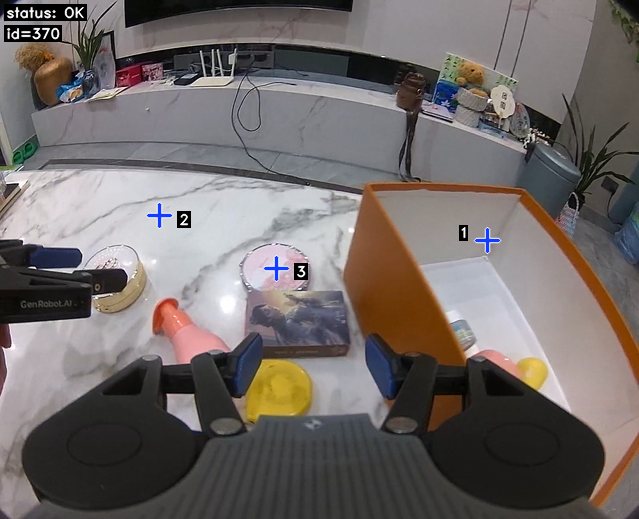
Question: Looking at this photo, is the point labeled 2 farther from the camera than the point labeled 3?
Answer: Yes

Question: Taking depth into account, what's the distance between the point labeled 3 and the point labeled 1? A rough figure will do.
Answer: 264 mm

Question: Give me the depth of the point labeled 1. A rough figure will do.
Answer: 336 mm

